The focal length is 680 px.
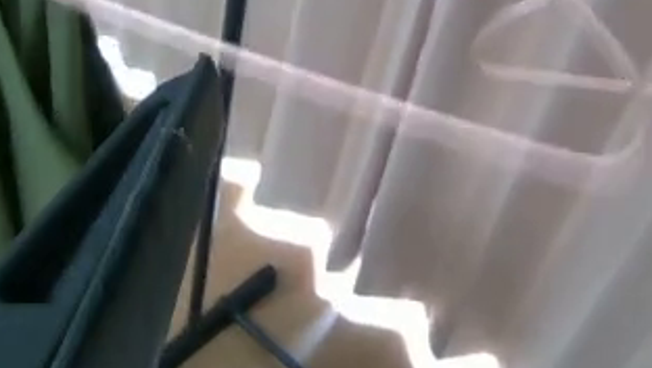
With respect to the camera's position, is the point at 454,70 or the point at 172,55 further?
the point at 172,55

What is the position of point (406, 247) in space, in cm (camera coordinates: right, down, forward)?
(13.6, 10.4, 113.1)

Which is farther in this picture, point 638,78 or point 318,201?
point 318,201

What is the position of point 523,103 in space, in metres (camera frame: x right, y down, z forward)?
(0.255, -0.103, 0.850)

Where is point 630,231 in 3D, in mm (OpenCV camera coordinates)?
(397, 63, 854)

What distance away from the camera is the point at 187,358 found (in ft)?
3.777

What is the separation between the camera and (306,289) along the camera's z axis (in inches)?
49.04

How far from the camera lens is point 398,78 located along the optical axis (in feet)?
3.137

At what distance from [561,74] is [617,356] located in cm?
45.9

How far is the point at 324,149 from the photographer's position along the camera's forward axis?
1128mm

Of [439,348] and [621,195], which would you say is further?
[439,348]

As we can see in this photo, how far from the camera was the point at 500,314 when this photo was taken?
42.68 inches

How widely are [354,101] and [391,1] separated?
19.0 centimetres

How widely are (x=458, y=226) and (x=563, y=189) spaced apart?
21.0 cm

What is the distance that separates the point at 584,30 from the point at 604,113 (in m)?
0.107

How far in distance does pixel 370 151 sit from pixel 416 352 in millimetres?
368

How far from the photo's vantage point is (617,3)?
698 millimetres

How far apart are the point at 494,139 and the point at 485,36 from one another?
0.512 feet

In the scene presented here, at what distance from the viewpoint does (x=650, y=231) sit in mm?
835

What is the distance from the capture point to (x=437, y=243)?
109.6 cm

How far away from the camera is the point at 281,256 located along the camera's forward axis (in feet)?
4.203
